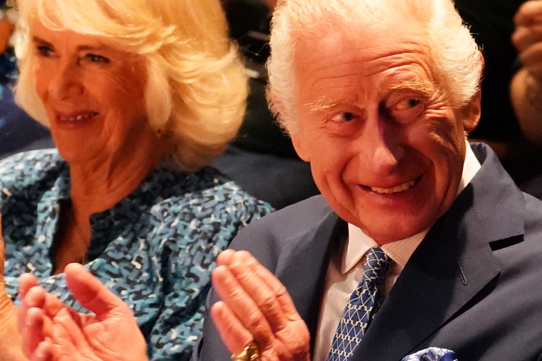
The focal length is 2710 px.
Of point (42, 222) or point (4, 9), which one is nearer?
point (42, 222)

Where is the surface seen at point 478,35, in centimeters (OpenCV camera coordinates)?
(45, -32, 594)

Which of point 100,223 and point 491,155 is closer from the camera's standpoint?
point 491,155

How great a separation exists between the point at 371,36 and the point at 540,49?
6.39 feet

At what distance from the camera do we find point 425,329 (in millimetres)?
3532

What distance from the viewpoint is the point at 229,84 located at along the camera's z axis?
4953 millimetres

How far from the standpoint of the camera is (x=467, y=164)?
381cm

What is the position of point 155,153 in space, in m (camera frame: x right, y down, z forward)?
(-0.21, -0.05, 4.89)

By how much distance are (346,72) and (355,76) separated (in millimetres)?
19

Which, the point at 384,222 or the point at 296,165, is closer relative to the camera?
the point at 384,222

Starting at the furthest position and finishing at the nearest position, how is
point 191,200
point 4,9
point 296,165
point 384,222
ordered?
point 4,9, point 296,165, point 191,200, point 384,222

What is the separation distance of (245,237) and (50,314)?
471mm

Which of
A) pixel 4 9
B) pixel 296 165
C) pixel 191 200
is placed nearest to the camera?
pixel 191 200

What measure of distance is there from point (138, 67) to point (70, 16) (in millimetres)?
171

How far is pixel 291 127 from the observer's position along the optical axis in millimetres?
3915

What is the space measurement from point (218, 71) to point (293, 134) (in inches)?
39.5

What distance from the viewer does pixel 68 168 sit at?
4.99 metres

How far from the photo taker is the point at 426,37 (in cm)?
362

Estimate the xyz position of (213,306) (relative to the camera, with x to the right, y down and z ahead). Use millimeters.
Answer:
(-69, 153, 3272)

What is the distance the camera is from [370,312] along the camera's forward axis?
12.1ft

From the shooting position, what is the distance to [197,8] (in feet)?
16.0

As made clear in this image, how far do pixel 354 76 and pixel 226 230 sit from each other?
3.42ft

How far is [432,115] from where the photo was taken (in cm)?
362
